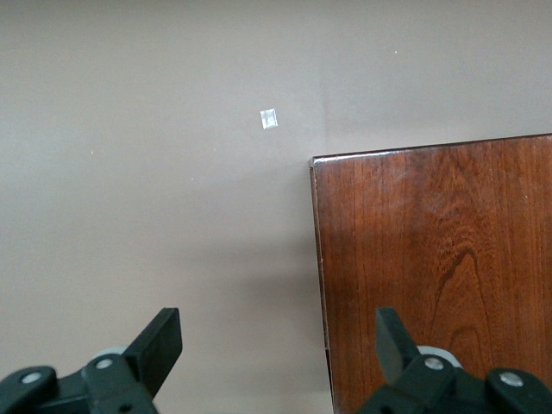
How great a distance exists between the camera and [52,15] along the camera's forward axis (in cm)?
54.5

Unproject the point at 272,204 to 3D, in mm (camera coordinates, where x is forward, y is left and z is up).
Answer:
(566, 10, 10)

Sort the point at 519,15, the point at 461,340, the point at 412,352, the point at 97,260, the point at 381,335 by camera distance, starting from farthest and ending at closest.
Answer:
the point at 97,260, the point at 519,15, the point at 461,340, the point at 381,335, the point at 412,352

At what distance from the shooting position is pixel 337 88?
0.533 m

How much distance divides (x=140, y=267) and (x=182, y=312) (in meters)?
0.111

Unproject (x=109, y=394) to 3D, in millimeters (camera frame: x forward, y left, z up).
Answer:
(90, 46, -50)

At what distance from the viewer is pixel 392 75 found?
525mm

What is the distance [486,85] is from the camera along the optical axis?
1.703ft

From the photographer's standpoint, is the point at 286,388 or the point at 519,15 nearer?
the point at 519,15

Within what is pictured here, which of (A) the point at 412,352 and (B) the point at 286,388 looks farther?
(B) the point at 286,388

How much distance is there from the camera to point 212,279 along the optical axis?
0.590m

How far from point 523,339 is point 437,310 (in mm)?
101

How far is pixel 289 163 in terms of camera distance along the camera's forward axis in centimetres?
55.4

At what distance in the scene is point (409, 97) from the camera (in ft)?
1.733

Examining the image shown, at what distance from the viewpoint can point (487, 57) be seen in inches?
20.21

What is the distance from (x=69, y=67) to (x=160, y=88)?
0.525ft

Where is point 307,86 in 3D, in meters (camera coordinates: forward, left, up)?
(0.536, -0.046, 0.199)

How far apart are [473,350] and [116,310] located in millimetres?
569

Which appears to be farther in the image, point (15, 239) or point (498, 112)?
point (15, 239)

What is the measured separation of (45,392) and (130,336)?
0.584 metres

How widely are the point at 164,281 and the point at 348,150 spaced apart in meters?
0.394

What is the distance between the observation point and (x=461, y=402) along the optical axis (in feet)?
0.317

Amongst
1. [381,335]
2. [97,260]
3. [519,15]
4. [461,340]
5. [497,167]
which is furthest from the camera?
[97,260]
